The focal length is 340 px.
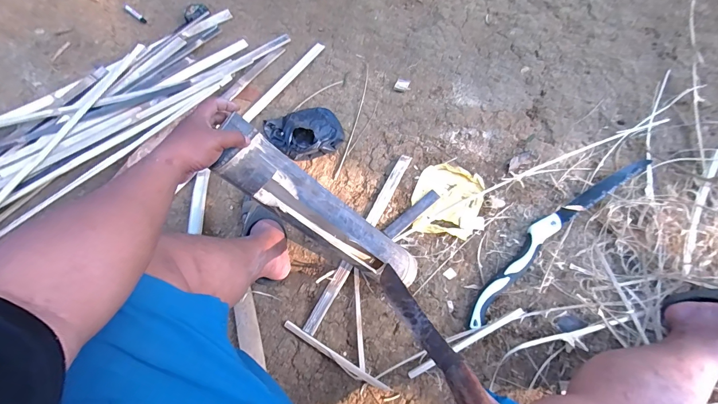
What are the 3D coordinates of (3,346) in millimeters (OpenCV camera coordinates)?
(-218, 89, 206)

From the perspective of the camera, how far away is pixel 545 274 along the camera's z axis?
73.6cm

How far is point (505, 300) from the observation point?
73.7 centimetres

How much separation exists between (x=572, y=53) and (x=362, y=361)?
41.86 inches

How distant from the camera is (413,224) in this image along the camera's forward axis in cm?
82.0

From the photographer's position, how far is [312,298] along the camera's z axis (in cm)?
77.5

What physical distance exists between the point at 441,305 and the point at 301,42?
3.054ft

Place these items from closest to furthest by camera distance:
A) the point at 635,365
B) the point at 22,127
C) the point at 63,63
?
the point at 635,365 < the point at 22,127 < the point at 63,63

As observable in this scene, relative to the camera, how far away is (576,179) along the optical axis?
829mm

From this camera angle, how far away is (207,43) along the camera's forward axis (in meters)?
1.132

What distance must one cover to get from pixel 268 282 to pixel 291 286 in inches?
2.18

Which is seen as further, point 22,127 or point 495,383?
point 22,127

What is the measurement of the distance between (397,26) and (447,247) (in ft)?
2.560

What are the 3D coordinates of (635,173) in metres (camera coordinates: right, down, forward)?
(0.673, -0.070, 0.820)

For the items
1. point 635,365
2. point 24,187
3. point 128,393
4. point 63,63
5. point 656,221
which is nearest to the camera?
point 128,393

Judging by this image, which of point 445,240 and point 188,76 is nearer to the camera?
point 445,240

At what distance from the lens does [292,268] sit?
31.57 inches

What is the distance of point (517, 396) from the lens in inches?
25.79

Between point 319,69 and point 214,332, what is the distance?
35.31 inches

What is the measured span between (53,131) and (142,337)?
997 millimetres

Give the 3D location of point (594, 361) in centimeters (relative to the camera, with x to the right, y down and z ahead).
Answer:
(39.9, 27.0, 57.1)

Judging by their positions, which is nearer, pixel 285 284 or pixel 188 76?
pixel 285 284

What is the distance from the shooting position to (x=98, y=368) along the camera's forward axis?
29.6 centimetres
